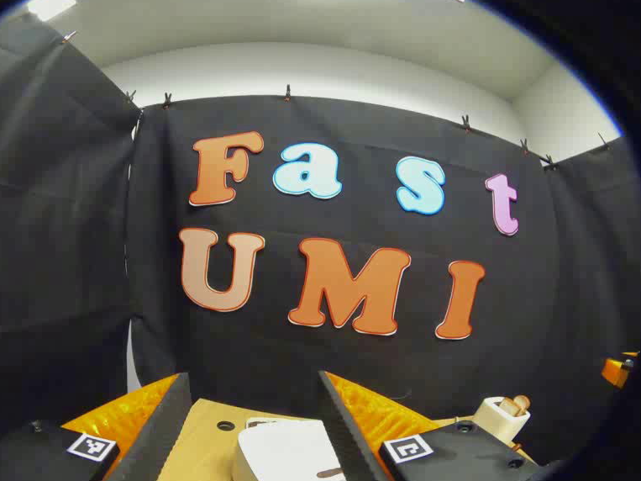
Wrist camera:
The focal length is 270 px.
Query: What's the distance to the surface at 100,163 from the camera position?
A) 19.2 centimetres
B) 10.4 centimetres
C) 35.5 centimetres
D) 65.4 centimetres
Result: D) 65.4 centimetres
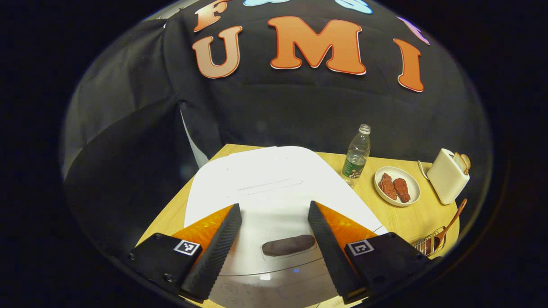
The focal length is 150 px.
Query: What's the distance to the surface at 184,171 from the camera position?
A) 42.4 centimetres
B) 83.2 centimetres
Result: B) 83.2 centimetres
